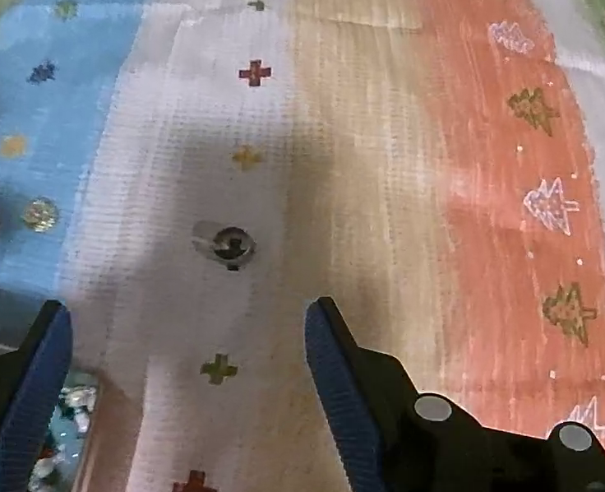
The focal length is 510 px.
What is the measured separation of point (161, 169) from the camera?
26.3cm

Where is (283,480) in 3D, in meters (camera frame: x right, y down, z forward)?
(-0.004, 0.101, 0.203)

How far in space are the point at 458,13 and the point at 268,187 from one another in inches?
8.26

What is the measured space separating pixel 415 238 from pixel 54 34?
0.897 feet

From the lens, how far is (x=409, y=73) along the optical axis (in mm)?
306

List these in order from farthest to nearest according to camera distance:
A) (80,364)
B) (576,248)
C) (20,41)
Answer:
(20,41) → (576,248) → (80,364)

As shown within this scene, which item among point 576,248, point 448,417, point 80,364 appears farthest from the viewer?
point 576,248

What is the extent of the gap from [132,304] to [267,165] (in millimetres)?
101

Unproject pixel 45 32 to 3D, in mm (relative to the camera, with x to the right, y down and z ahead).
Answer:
(-177, -150, 300)

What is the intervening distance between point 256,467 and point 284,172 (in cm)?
14.9

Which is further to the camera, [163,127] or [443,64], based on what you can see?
[443,64]

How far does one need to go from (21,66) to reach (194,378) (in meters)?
0.237

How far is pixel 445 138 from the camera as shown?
0.951 feet

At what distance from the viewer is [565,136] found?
12.01 inches

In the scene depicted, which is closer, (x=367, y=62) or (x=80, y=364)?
(x=80, y=364)

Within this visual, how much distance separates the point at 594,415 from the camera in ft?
0.752

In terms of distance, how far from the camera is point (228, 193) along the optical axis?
0.854ft

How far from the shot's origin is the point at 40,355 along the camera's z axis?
3.55 inches

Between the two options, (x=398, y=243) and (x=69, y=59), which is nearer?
(x=398, y=243)

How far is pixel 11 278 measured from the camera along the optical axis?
0.230m

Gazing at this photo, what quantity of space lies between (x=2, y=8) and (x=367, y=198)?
0.308 meters

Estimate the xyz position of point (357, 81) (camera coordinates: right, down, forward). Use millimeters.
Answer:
(36, -99, 298)

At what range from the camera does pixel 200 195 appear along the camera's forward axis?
0.259m
